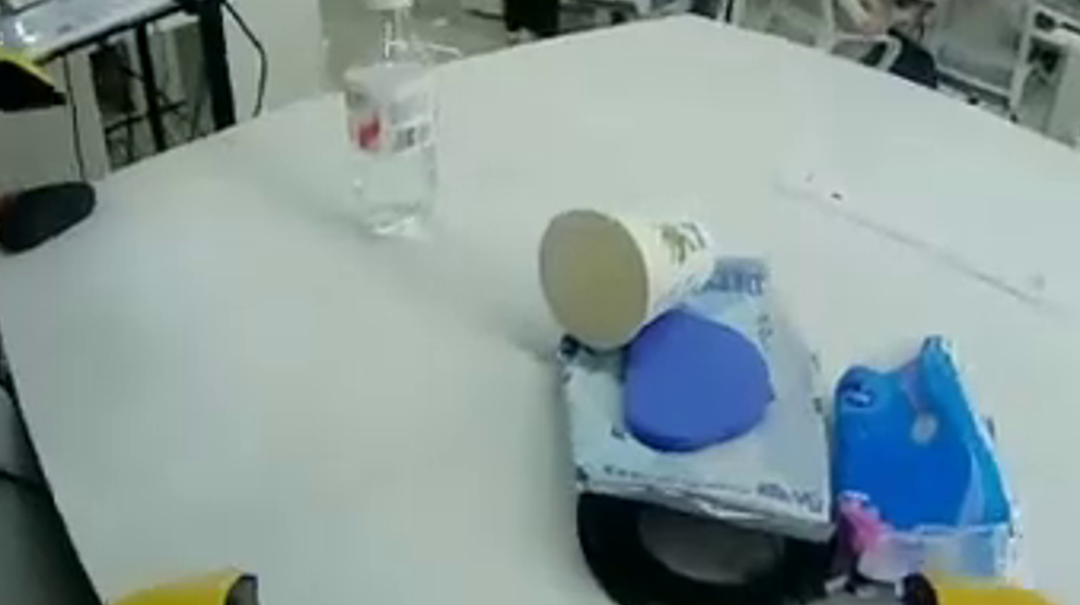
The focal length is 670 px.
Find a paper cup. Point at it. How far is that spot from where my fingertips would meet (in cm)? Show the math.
Where the fingertips would meet: at (633, 566), depth: about 12.8 cm
Paper cup: at (616, 269), depth: about 32.5 cm
Forward = object depth - fingertip depth = 32.5 - 12.8 = 19.7 cm
Right of the fingertips: about 0.8 cm
Down from the fingertips: about -6.7 cm
Total distance = sqrt(forward^2 + right^2 + down^2) = sqrt(19.7^2 + 0.8^2 + (-6.7)^2) = 20.8 cm
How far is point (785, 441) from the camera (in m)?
0.28
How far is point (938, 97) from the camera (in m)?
0.92
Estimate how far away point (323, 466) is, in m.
0.29
